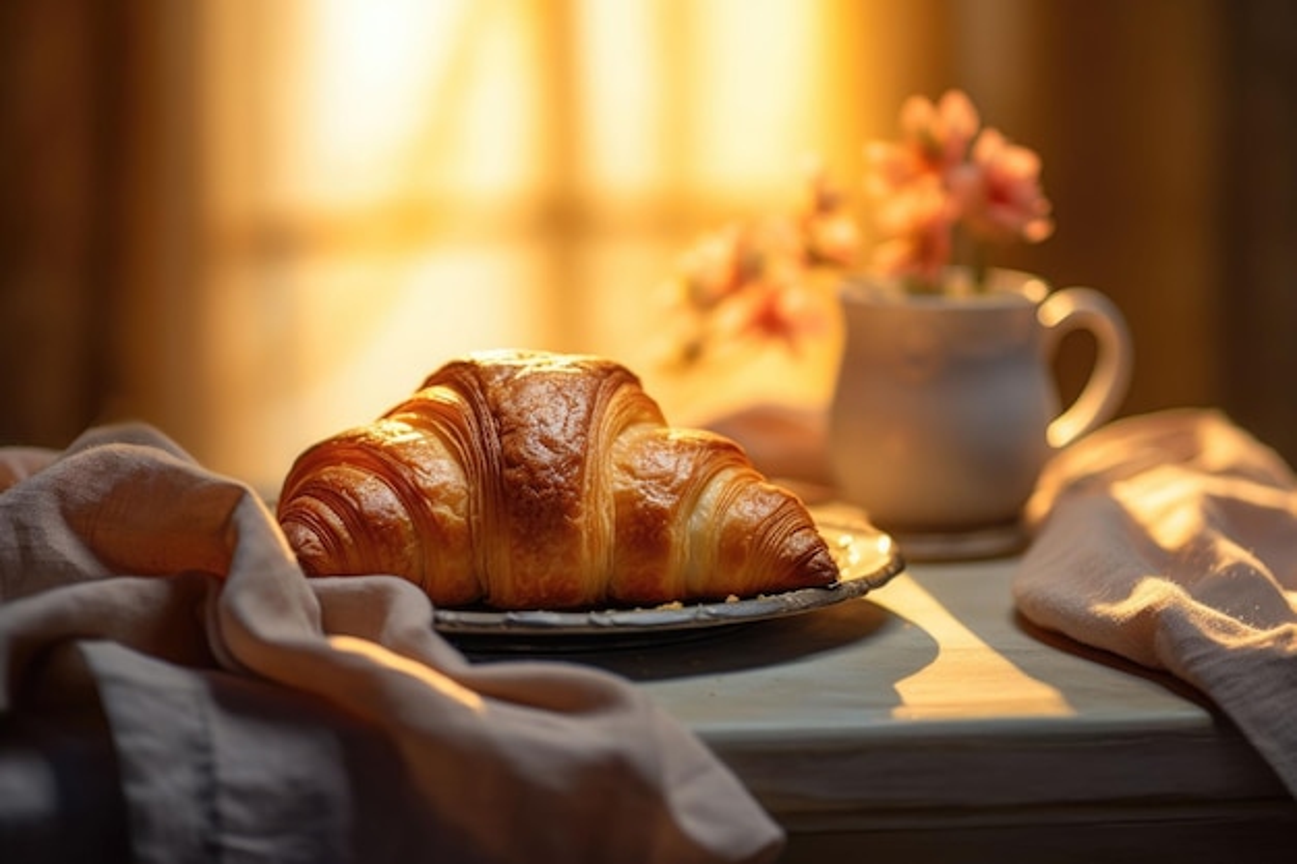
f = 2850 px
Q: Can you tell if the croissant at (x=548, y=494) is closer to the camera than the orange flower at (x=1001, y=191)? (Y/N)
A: Y
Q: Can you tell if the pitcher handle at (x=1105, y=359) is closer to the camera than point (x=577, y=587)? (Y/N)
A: N
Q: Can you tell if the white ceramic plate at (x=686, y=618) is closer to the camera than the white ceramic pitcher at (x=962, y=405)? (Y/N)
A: Y
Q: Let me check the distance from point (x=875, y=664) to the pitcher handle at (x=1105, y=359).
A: 29.1 cm
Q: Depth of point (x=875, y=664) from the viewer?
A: 78.4 cm
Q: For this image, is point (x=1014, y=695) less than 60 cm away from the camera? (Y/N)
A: N
